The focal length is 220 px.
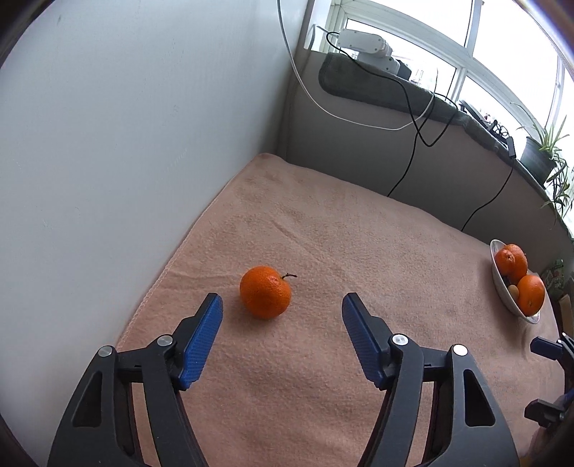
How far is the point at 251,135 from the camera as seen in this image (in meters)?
0.27

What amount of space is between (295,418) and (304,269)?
0.12m

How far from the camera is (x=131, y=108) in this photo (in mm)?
72

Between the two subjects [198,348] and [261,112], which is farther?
[261,112]

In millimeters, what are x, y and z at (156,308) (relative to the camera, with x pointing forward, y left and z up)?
(132, 89, -48)

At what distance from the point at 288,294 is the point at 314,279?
0.142 feet

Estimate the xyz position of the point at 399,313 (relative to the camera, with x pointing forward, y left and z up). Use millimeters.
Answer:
(173, -106, -68)

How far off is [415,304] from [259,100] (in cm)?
29.8

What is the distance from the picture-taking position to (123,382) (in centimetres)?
5.6

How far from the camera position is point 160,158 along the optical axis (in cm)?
11.3

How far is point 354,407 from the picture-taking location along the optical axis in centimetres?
11.2

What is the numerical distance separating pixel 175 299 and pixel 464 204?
23.26 inches

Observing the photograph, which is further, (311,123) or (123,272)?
(311,123)

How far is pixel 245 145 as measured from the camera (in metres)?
0.26

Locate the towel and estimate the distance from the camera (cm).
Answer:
(322, 234), 22.5 cm

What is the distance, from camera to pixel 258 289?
0.458ft

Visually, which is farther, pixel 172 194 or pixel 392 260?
pixel 392 260

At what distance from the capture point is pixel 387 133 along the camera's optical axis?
36.2 cm
